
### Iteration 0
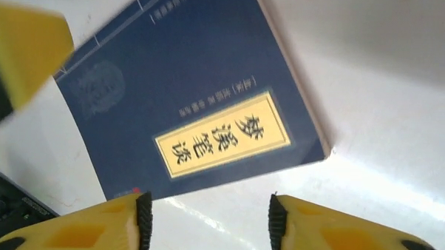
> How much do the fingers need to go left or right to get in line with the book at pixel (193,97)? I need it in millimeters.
11 millimeters left

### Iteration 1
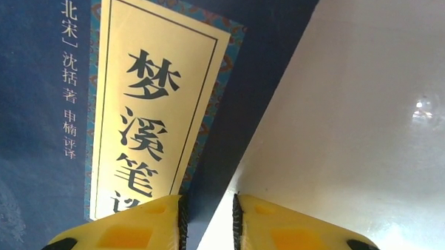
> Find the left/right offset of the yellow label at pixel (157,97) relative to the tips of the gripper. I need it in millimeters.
15 millimeters left
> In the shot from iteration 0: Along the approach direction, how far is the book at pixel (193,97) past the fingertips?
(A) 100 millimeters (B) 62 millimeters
A

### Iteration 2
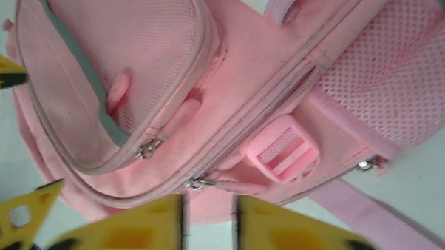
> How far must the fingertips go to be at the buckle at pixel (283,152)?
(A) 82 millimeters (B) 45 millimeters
A
